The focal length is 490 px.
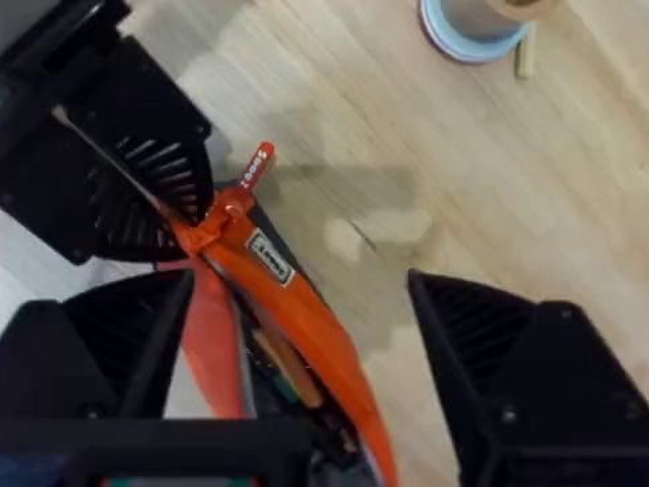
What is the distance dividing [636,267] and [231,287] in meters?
0.327

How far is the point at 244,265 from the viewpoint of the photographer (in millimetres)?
250

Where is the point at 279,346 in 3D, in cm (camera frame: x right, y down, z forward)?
(-2.7, 6.0, 28.9)

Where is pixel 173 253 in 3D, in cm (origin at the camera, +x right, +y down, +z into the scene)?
(-7.6, 0.5, 24.4)

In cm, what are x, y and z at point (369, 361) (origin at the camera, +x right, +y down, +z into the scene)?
(3.3, 8.7, 36.7)

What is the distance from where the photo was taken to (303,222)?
0.346 meters

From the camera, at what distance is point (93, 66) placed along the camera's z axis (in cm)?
17.6

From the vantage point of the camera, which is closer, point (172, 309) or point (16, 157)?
point (172, 309)

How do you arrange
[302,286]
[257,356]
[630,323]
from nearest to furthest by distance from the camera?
1. [302,286]
2. [257,356]
3. [630,323]

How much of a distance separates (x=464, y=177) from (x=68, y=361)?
1.010ft

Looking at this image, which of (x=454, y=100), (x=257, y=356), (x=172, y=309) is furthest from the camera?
(x=454, y=100)

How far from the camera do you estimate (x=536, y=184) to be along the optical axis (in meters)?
0.379

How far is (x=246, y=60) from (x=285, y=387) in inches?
8.49

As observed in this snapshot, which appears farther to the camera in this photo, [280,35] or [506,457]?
[280,35]

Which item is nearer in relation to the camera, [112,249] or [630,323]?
[112,249]

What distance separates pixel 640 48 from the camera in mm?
386

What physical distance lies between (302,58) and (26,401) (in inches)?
11.12

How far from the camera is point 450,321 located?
152 millimetres

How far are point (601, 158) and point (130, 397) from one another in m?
0.388

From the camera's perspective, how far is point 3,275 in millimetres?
309

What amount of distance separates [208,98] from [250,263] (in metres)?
0.134

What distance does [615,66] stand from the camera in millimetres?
383

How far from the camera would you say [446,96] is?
35.8 cm
